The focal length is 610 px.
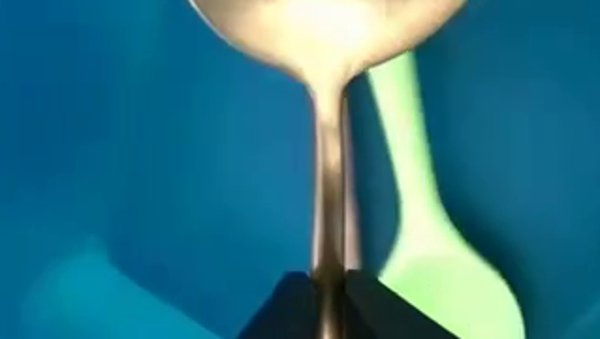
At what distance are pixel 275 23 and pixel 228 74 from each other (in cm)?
9.0

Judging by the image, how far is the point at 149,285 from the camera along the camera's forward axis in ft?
0.821

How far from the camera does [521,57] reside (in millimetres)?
158

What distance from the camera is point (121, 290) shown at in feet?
0.840

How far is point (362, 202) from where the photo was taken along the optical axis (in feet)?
0.612

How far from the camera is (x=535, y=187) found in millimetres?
169

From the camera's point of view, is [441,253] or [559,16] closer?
[559,16]

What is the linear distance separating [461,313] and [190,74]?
113 millimetres

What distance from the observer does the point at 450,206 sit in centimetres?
18.3

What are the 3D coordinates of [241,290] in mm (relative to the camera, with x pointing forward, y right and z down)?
(231, -23, 46)

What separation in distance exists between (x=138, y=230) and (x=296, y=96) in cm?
9.4

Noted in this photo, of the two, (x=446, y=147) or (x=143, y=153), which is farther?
(x=143, y=153)

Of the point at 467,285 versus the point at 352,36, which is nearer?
the point at 352,36

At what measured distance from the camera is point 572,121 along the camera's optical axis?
159 mm

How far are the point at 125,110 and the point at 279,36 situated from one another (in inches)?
4.83

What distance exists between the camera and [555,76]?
15.7 cm

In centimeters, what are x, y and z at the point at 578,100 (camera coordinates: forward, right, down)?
(15.7, 6.9, -1.7)

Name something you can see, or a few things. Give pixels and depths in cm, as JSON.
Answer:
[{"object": "green spoon", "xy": [446, 266], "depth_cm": 18.2}]
